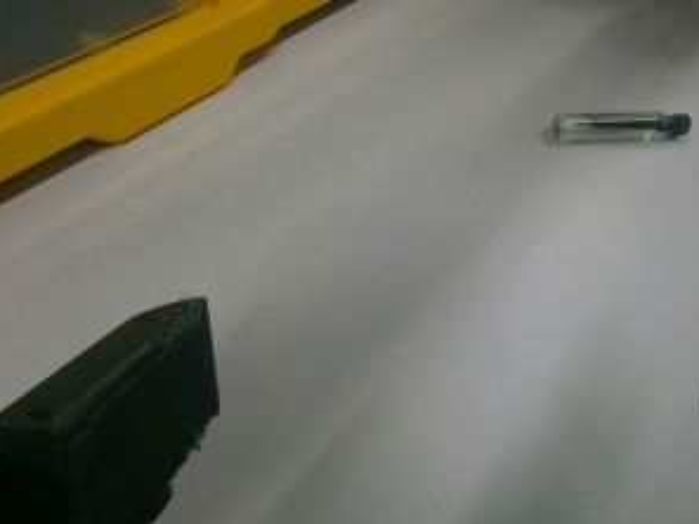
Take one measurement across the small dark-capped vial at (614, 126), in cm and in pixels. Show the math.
Physical span: about 5.4 cm
Opposite edges: (551, 128), (690, 125)
Span in pixels = sqrt((690 - 551)^2 + (128 - 125)^2) = 139 px
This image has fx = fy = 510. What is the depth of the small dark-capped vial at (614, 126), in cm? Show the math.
Depth = focal length * physical span / span in pixels = 510 * 5.4 / 139 = 19.8 cm
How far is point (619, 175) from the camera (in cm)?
18.8
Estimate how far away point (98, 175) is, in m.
0.175
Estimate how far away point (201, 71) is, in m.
0.191
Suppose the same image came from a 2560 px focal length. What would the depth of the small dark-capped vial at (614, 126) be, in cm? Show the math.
Depth = focal length * physical span / span in pixels = 2560 * 5.4 / 139 = 99.5 cm
